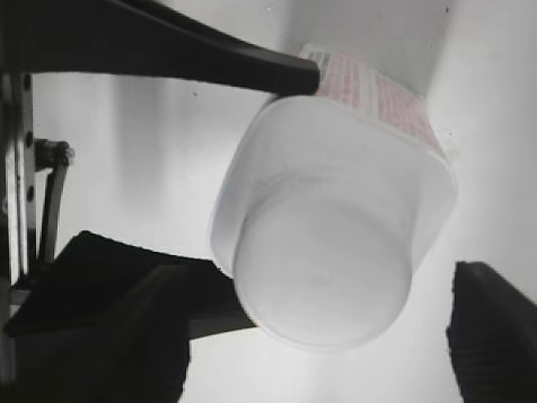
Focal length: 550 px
- whats the distance to the cap near (324, 262) from the gripper fingers
Use centimetres. Round it.
- The straight-line distance between the gripper tips and the cap near (324, 262) is 1 cm.
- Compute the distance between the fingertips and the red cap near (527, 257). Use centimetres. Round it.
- This photo doesn't show any red cap.
